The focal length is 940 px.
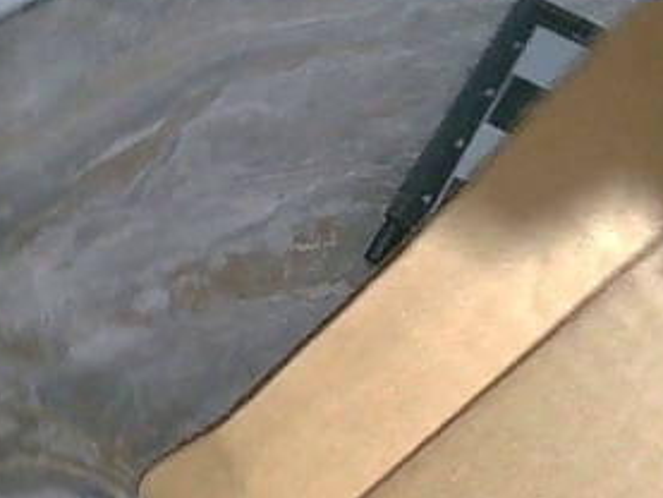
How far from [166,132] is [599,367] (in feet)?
1.16

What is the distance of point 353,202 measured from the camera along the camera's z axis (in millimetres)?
499

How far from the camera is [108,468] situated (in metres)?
0.40

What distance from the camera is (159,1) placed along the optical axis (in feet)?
1.79

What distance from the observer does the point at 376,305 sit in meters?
0.15

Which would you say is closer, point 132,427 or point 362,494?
point 362,494

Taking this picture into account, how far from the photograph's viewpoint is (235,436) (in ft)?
0.52

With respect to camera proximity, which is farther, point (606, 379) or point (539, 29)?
point (539, 29)

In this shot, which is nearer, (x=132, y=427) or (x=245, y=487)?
(x=245, y=487)

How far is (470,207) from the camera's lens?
151 millimetres

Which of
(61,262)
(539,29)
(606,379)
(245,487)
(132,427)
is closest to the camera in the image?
(245,487)

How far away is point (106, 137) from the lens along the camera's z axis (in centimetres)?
48.9

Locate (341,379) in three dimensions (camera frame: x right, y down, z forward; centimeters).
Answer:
(0.1, 2.2, 15.9)

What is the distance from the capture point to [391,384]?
16.4 cm

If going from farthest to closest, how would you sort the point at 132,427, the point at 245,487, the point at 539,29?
the point at 539,29 > the point at 132,427 > the point at 245,487

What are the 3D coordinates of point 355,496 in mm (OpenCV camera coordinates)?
(4, 47, 177)

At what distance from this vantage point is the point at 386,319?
0.510 feet

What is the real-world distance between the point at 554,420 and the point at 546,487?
0.02 metres

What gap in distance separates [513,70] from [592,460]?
346 mm

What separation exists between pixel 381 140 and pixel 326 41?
0.07 meters

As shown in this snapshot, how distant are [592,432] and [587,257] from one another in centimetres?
4.3

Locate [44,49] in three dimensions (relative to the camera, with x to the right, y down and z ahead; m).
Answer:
(-0.160, -0.112, 0.511)
